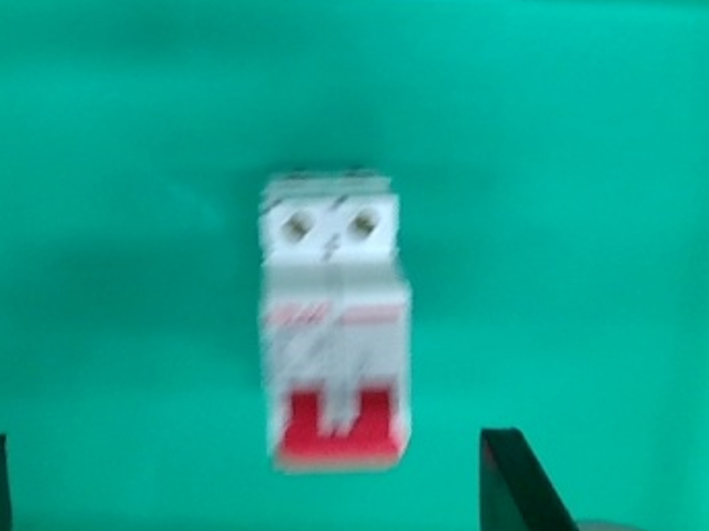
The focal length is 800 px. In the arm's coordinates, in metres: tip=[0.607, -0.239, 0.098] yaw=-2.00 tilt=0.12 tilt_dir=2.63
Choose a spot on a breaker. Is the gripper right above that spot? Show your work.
Breaker: pixel (337, 321)
Where the gripper would land: (263, 263)
Error right in the image ≈ 0.022 m
Error up in the image ≈ 0.010 m, ignoring height (the point only appears below the landing spot because of the viewpoint)
Image right, in the arm's axes = (cos(yaw), sin(yaw)) = (cos(-2.00), sin(-2.00)) = (-0.416, -0.909)
Image up, in the arm's axes = (-sin(yaw), cos(yaw)) = (0.909, -0.416)
Move = error right × image right + error up × image up = 0.022 × (-0.416, -0.909) + 0.010 × (0.909, -0.416) = (0.000, -0.024) m
New position = tip + move = (0.607, -0.239) + (0.000, -0.024) = (0.607, -0.263) m
Length of the move = √(0.000² + (-0.024)²) = 0.024 m
Lined up (within 0.02 m)? 0.024 ≥ 0.02, so no
